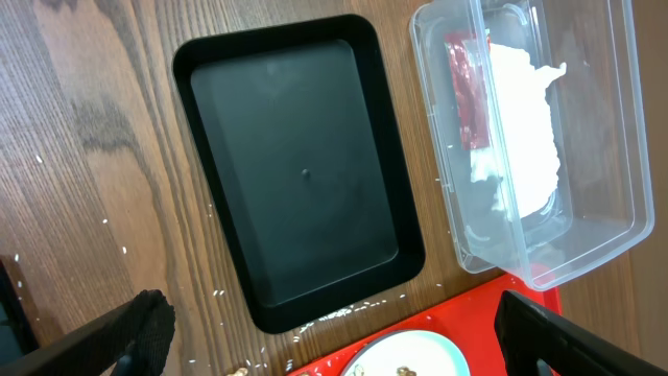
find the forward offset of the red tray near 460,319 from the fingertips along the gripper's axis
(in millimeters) 240mm
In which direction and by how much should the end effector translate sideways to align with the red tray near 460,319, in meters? right by 0.160m
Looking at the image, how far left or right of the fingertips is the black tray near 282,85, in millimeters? left by 52mm
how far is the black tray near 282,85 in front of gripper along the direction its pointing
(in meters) 0.278m
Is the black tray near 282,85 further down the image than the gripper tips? no
